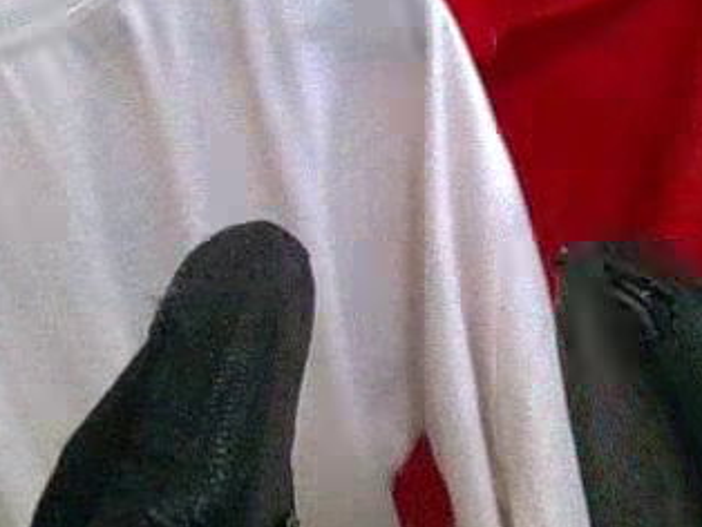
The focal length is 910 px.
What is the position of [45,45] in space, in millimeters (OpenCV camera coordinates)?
(-90, -64, 266)

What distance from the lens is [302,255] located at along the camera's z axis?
9.6 centimetres

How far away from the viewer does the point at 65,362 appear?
1.178 ft

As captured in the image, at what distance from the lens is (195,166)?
0.928 feet

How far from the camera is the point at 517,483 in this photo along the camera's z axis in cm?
32.3

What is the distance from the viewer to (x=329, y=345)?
0.324m

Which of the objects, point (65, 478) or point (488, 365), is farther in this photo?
point (488, 365)

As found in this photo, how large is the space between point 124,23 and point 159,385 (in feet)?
0.674

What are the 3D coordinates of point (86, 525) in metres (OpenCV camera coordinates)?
(-0.018, 0.018, 0.064)

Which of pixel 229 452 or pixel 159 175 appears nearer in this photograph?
pixel 229 452

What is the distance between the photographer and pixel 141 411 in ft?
0.230

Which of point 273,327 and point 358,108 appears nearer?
point 273,327

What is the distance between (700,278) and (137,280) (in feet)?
0.853

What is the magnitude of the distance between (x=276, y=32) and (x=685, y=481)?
0.203 m

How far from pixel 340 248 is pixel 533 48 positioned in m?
0.098

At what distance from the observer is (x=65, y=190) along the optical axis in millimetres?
301

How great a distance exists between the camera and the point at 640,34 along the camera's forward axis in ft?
1.004

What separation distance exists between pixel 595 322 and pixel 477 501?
0.840 feet

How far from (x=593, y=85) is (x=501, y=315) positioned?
0.092 m

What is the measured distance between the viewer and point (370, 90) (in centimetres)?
25.6

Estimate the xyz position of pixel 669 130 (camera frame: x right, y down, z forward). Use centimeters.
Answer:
(11.6, -4.8, 32.7)
